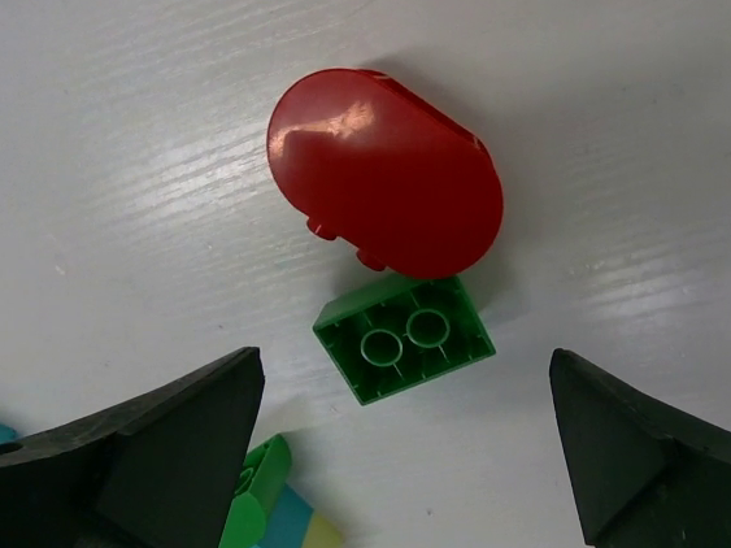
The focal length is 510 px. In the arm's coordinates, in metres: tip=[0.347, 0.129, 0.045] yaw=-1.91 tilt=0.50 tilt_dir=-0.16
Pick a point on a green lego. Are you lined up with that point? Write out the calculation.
Green lego: pixel (396, 333)
Where the gripper would land: (407, 348)
Offset right in the image ≈ -0.003 m
Offset up in the image ≈ 0.005 m
Image right, in the arm's axes = (cos(yaw), sin(yaw)) = (cos(-1.91), sin(-1.91)) = (-0.333, -0.943)
Image up, in the arm's axes = (-sin(yaw), cos(yaw)) = (0.943, -0.333)
Move = offset right × image right + offset up × image up = -0.003 × (-0.333, -0.943) + 0.005 × (0.943, -0.333) = (0.006, 0.001) m
Goal = tip + move = (0.347, 0.129) + (0.006, 0.001) = (0.353, 0.130) m
Length of the move = √(0.006² + 0.001²) = 0.006 m
Lined up (within 0.02 m)? 0.006 < 0.02, so yes
